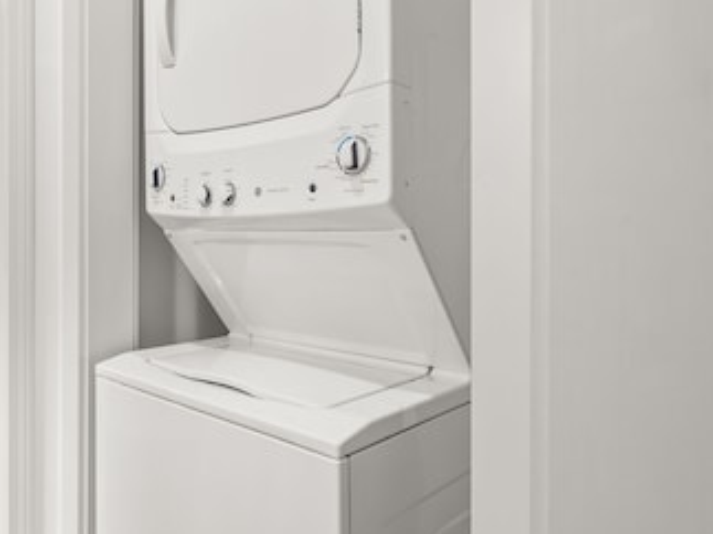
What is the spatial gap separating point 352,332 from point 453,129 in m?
0.42

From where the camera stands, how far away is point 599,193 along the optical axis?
514 mm

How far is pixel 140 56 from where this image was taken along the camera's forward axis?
1.34 meters

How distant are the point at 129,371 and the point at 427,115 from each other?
2.40ft

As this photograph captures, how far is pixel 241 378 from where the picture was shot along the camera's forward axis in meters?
1.05

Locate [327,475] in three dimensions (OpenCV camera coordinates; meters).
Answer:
(-0.05, 0.28, 0.82)

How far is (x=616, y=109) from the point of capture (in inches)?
19.7

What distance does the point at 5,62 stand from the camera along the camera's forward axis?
123 cm

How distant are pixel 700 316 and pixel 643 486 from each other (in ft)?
0.45

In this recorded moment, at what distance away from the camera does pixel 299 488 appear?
85cm

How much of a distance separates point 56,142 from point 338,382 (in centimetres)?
88

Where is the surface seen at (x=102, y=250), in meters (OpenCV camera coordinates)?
(-0.57, -0.04, 1.27)

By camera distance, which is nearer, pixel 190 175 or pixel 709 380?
pixel 709 380

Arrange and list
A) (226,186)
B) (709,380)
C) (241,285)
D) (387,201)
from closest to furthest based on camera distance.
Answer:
(709,380) < (387,201) < (226,186) < (241,285)

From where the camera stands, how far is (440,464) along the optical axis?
1.02 meters

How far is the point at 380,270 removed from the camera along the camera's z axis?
1044mm

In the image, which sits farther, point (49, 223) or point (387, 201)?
point (49, 223)

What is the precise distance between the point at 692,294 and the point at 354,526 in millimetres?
537

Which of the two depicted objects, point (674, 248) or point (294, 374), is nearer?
point (674, 248)

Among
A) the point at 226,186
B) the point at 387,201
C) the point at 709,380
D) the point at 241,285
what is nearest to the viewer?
the point at 709,380

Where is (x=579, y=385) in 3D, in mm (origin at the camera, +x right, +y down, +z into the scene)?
(173, 94, 536)

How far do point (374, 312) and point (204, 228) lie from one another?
1.23ft

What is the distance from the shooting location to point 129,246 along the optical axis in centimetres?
133
